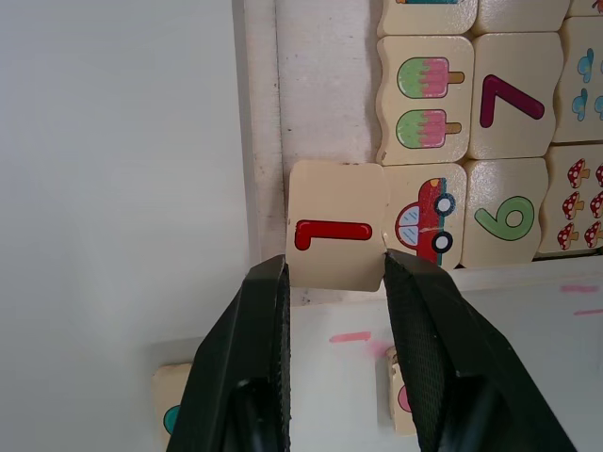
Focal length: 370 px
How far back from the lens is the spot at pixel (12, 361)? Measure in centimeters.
Estimated at 11.1 cm.
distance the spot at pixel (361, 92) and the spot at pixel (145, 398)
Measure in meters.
0.118 m
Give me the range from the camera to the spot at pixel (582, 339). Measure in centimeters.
About 14.4 cm.
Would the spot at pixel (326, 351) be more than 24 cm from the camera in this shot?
No
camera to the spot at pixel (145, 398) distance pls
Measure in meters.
It's roughly 0.120 m from the lens.
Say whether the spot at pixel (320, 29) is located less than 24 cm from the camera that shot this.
Yes
